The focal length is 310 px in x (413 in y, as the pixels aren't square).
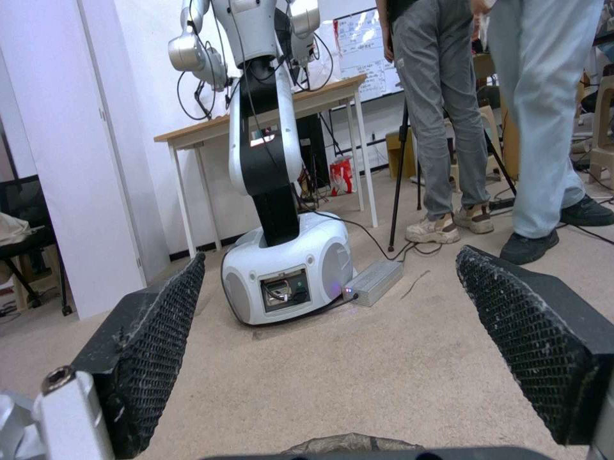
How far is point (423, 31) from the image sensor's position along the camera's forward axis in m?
1.156

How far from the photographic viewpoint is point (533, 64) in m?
0.929

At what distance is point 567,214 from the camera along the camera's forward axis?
45.66 inches

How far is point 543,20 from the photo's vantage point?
2.952ft

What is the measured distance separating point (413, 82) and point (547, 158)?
497 mm

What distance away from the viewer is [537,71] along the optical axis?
921mm

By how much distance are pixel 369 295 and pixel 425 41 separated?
2.469 feet

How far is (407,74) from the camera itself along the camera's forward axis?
1.223 m

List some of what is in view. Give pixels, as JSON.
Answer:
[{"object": "liner", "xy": [348, 443]}]

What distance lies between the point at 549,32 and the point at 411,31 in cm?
43.2

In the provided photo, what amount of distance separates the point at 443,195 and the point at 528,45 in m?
0.470

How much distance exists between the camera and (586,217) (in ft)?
3.642

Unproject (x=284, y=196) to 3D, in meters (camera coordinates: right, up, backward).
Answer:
(-0.074, 0.092, -1.060)

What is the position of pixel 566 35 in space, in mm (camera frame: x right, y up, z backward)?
(744, 424, -880)

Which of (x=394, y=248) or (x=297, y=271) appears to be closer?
(x=297, y=271)

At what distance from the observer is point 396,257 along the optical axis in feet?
4.183
